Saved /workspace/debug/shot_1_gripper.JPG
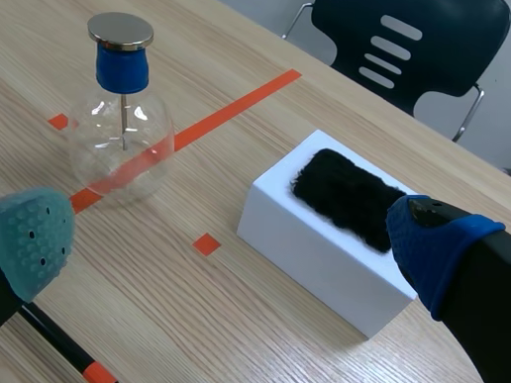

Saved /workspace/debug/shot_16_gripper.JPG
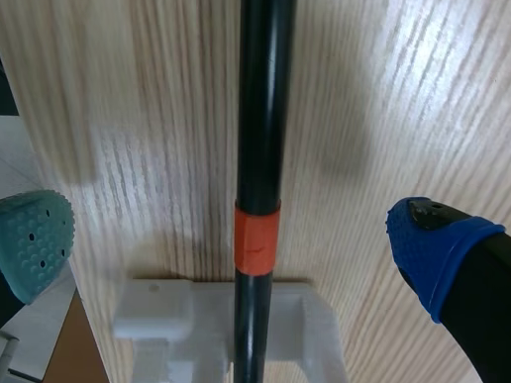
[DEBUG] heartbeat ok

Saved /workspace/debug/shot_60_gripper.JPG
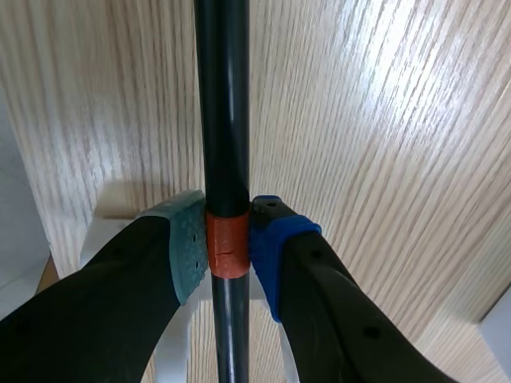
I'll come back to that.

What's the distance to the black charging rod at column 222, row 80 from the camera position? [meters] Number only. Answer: 0.089
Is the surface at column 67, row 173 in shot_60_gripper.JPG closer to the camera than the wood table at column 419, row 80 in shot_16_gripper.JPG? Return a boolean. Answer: False
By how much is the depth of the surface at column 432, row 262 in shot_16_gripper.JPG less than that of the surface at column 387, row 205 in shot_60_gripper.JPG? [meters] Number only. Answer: 0.077
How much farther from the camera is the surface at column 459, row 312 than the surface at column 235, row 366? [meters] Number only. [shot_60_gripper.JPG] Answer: 0.094
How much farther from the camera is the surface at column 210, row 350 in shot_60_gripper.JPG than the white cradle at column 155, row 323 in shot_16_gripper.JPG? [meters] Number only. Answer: 0.093
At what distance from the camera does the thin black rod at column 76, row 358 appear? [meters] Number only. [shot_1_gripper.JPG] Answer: 0.256
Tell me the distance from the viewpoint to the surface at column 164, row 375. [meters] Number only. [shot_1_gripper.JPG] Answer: 0.287
